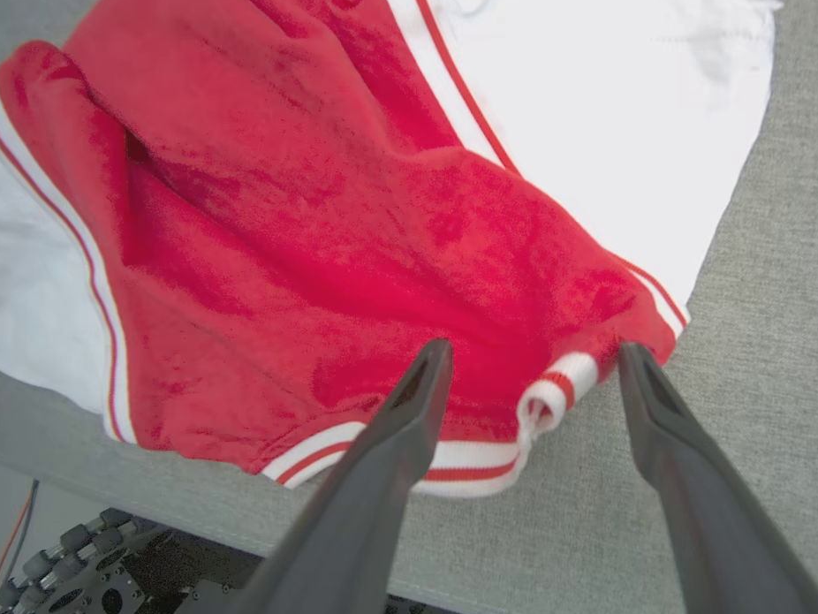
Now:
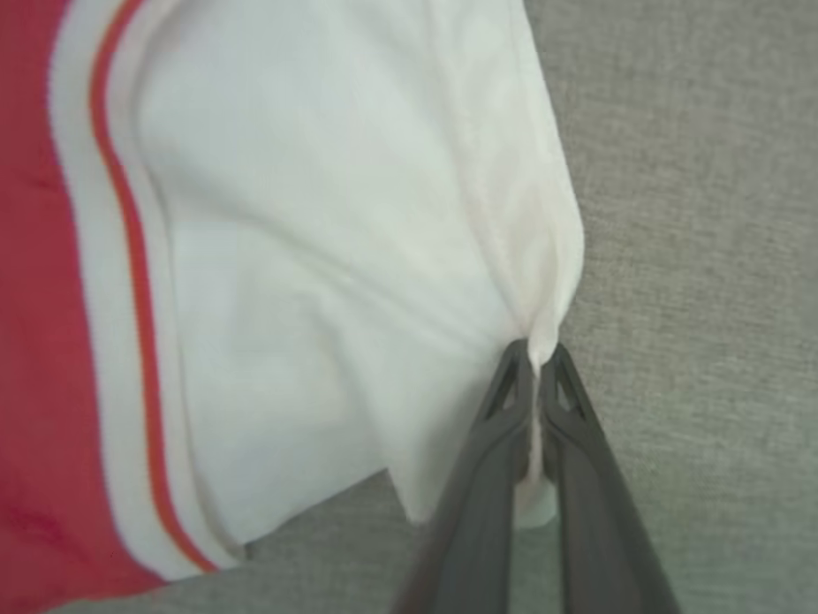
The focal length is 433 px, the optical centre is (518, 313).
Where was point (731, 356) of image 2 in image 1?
[802, 88]
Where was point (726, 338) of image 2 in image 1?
[797, 78]
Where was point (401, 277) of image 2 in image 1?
[599, 61]
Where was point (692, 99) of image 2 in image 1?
out of view
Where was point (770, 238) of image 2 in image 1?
[816, 24]
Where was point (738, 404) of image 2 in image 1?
[812, 115]
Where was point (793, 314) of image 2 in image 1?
out of view
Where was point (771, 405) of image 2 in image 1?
out of view
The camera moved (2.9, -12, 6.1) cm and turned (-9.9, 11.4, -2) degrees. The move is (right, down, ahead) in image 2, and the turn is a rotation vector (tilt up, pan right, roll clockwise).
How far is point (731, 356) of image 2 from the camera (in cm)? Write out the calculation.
In image 1: (802, 88)
Lens distortion: small
Without the rotation = (802, 88) rotated by (9.9, -11.4, 2) degrees = (722, 24)
Disparity in y = 24 − 356 = -332 px
Pixels from centre = 24 − 313 = -289 px
Depth = (focal length × move down − pixels from centre × move ahead) / disparity = (433 × (-12) − (-289) × 6.1) / (-332) = (-5196 − (-1762.9)) / (-332) = -3433.1 / (-332) = 10.3 cm
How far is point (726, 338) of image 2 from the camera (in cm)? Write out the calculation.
In image 1: (797, 78)
Lens distortion: small
Without the rotation = (797, 78) rotated by (9.9, -11.4, 2) degrees = (719, 12)
Disparity in y = 12 − 338 = -326 px
Pixels from centre = 12 − 313 = -301 px
Depth = (focal length × move down − pixels from centre × move ahead) / disparity = (433 × (-12) − (-301) × 6.1) / (-326) = (-5196 − (-1836.1)) / (-326) = -3359.9 / (-326) = 10.3 cm
